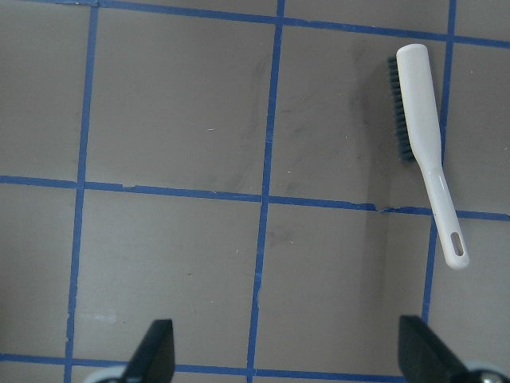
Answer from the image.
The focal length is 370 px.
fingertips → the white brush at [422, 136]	0.37 m
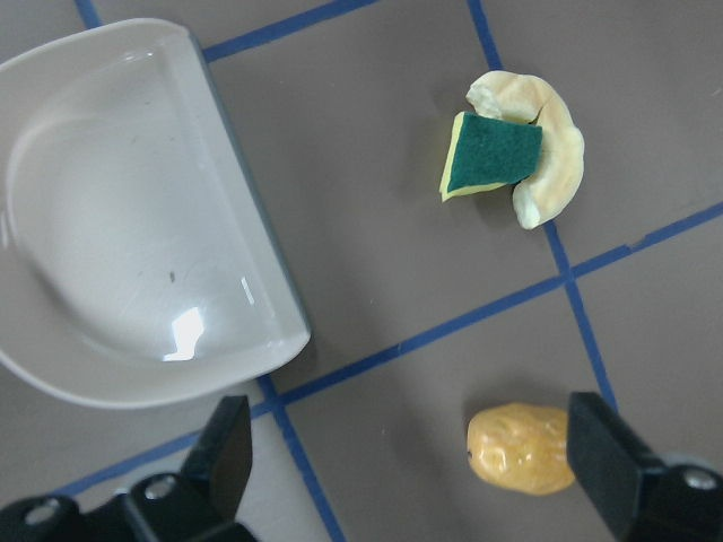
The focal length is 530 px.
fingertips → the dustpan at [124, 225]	0.27 m
